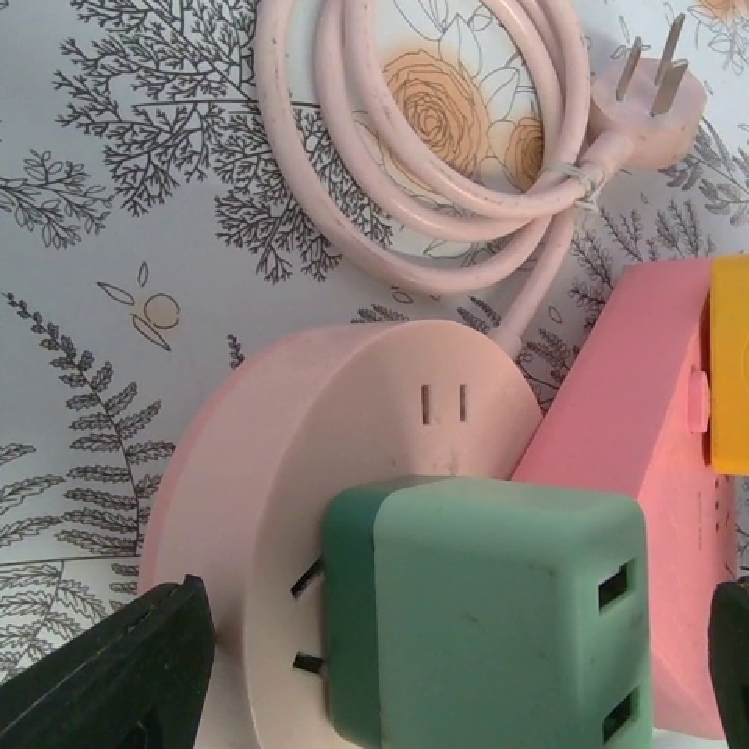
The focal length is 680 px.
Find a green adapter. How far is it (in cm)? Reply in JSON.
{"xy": [486, 609], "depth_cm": 8.8}
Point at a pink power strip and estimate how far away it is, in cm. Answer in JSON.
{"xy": [620, 436], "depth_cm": 15.2}
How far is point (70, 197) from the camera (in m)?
0.133
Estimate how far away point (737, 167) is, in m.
0.282
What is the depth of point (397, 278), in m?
0.176
